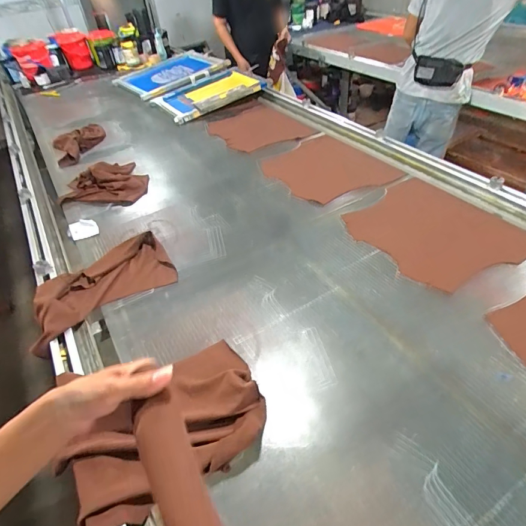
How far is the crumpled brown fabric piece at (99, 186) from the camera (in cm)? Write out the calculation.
Edge pixels: (68, 184), (148, 186)
Actual size: about 29.2 cm
Apparent size = sqrt((148 - 68)^2 + (186 - 184)^2) = 80 px
Focal length: about 380 px
Distance from the camera = focal length * actual size / apparent size = 380 * 29.2 / 80 = 138.7 cm
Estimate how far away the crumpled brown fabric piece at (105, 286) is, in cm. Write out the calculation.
Edge pixels: (32, 350), (174, 265)
Actual size: about 43.2 cm
Apparent size = sqrt((174 - 32)^2 + (350 - 265)^2) = 165 px
Distance from the camera = focal length * actual size / apparent size = 380 * 43.2 / 165 = 99.5 cm
